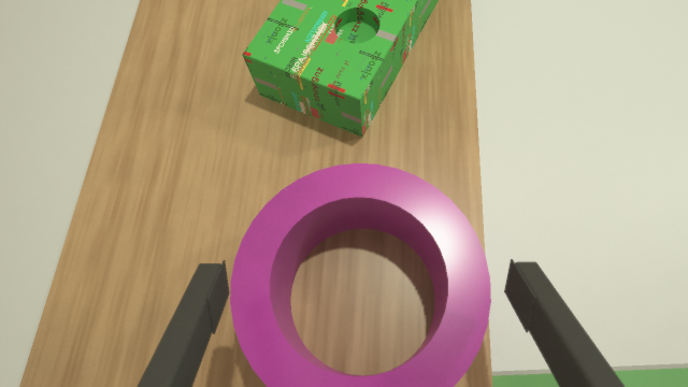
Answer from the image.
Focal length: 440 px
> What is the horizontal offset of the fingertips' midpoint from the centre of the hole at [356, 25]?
14.9 centimetres
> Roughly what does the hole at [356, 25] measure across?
2.6 centimetres
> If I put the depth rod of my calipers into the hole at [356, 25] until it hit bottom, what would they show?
1.1 centimetres
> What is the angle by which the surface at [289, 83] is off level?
90 deg
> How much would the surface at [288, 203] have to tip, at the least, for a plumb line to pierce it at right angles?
0 deg
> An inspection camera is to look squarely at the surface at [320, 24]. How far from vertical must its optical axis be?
0 deg
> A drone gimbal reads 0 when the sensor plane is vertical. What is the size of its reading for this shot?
68 deg
